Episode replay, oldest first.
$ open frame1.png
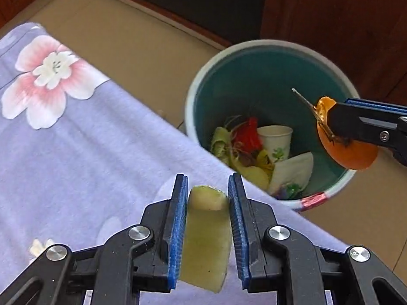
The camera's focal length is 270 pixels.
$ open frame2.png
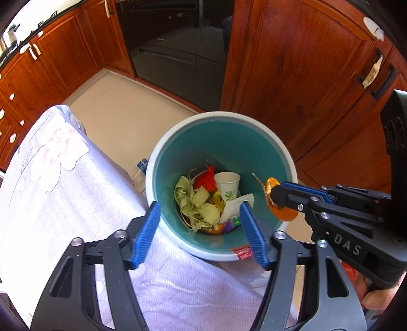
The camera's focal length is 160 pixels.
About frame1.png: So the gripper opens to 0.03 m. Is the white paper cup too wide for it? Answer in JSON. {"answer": true}
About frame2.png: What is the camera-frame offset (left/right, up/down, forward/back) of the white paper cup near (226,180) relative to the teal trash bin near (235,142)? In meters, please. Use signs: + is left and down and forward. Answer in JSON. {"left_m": 0.005, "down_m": 0.085, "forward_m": 0.073}
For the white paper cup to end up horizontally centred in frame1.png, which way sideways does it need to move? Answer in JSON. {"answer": "left"}
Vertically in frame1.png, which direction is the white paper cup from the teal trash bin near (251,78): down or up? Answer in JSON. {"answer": "down"}
